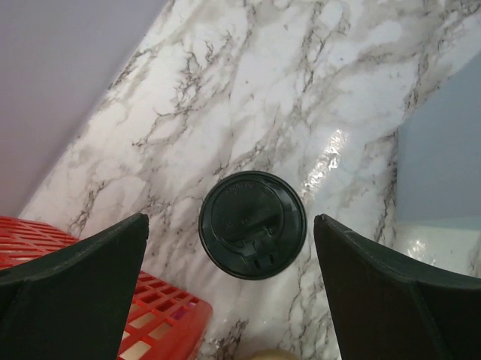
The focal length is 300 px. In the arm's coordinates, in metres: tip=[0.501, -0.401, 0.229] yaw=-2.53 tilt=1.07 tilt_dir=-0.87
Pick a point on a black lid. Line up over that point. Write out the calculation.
Black lid: at (252, 214)
Where the gripper would land: (252, 226)
Offset right in the picture ~ 0.001 m
Offset up in the picture ~ 0.010 m
Picture right, in the arm's axes = (cos(yaw), sin(yaw)) = (cos(-2.53), sin(-2.53)) = (-0.819, -0.574)
Picture up, in the arm's axes = (-sin(yaw), cos(yaw)) = (0.574, -0.819)
Move = offset right * picture right + offset up * picture up = 0.001 * (-0.819, -0.574) + 0.010 * (0.574, -0.819) = (0.005, -0.009) m
Target = tip + move = (0.501, -0.401) + (0.005, -0.009) = (0.506, -0.410) m
Length of the move = sqrt(0.005**2 + (-0.009)**2) = 0.010 m
Lined up to begin with (within 0.02 m)? 0.010 < 0.02, so yes
